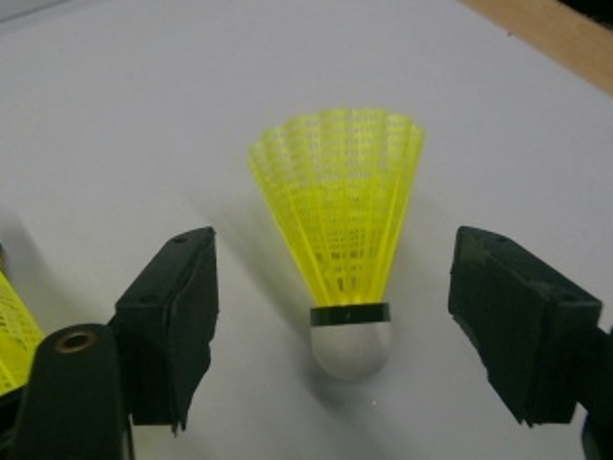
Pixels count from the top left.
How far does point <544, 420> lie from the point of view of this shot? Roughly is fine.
About 0.07 meters from the camera.
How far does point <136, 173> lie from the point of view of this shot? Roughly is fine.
About 0.18 meters from the camera.
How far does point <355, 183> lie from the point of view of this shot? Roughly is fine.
About 0.13 meters from the camera.
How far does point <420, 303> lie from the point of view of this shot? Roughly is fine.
About 0.16 meters from the camera.
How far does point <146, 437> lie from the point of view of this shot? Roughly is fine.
About 0.12 meters from the camera.
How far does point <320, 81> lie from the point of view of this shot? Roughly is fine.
About 0.22 meters from the camera.
